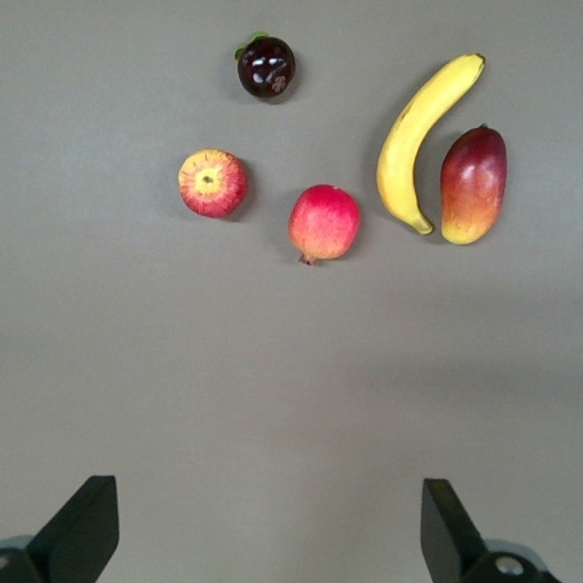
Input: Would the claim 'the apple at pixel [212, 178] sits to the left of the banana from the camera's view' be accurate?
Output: Yes
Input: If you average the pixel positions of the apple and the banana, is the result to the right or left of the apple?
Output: Right
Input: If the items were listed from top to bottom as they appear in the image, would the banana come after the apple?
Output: No
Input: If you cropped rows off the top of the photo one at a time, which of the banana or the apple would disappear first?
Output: The banana
